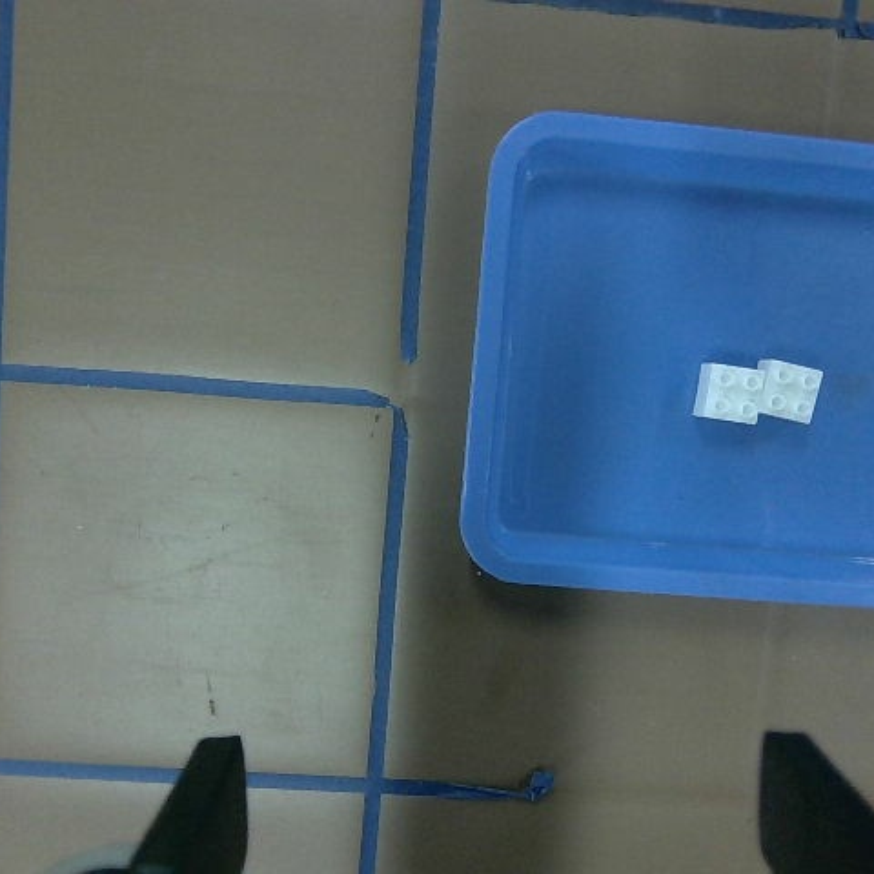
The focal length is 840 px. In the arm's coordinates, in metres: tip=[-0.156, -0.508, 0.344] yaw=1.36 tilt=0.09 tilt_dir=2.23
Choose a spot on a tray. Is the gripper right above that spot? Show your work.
Tray: at (672, 527)
Where the gripper would land: (433, 510)
Gap right in the image ~ 0.147 m
Gap up in the image ~ -0.015 m
Image right, in the arm's axes = (cos(yaw), sin(yaw)) = (cos(1.36), sin(1.36)) = (0.209, 0.978)
Image up, in the arm's axes = (-sin(yaw), cos(yaw)) = (-0.978, 0.209)
Move = gap right * image right + gap up * image up = 0.147 * (0.209, 0.978) + (-0.015) * (-0.978, 0.209) = (0.045, 0.141) m
New position = tip + move = (-0.156, -0.508) + (0.045, 0.141) = (-0.111, -0.367) m
Distance to move = sqrt(0.045**2 + 0.141**2) = 0.148 m
Lined up (within 0.02 m)? 0.148 >= 0.02, so no
